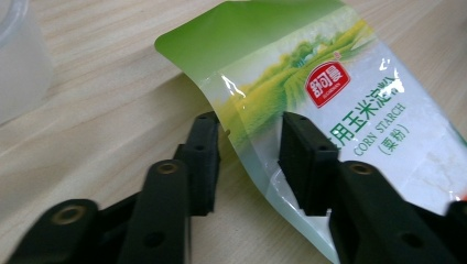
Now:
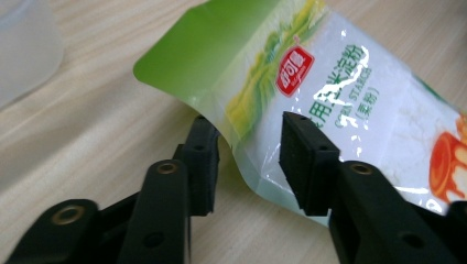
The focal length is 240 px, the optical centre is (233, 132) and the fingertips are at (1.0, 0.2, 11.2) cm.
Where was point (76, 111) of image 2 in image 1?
[62, 147]
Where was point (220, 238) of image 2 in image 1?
out of view
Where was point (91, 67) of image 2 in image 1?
[85, 92]
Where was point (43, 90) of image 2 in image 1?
[23, 119]
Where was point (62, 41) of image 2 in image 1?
[52, 59]
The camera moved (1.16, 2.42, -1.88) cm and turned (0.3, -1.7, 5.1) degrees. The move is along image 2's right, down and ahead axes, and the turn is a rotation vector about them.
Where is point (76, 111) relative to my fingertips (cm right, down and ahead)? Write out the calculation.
In image 1: (62, 147)
Lens distortion: small
Corrected for the turn = (62, 147) rotated by (-0.3, 1.7, -5.1) degrees = (74, 162)
Parallax in y = 162 - 111 = 51 px
Pixels from centre = 162 - 132 = 30 px
Depth = (focal length * move down - pixels from centre * move ahead) / parallax = (240 * 2.42 - 30 * (-1.88)) / 51 = (580.8 - (-56.4)) / 51 = 637.2 / 51 = 12.5 cm
Right of the camera = (x - centre x) * depth / focal length = (76 - 233) * 12.5 / 240 = -8.2 cm
Down from the camera = (y - centre y) * depth / focal length = (111 - 132) * 12.5 / 240 = -1.1 cm
From the fingertips = (right, down, depth) - fingertips = (-8.2, -1.1, 12.5) - (1.0, 0.2, 11.2) = (-9.2, -1.3, 1.3) cm
Would the fingertips close on that exact spot? no
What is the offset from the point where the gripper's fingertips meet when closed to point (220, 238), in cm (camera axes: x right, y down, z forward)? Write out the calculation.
In image 1: out of view, so can't triangulate
Depth by eye ≈ 12.6 cm
Right of the camera = (x - centre x) * depth / focal length = (220 - 233) * 12.6 / 240 = -0.7 cm
Down from the camera = (y - centre y) * depth / focal length = (238 - 132) * 12.6 / 240 = 5.6 cm
From the fingertips = (right, down, depth) - fingertips = (-0.7, 5.6, 12.6) - (1.0, 0.2, 11.2) = (-1.7, 5.4, 1.4) cm
Would the fingertips close on that exact spot? no
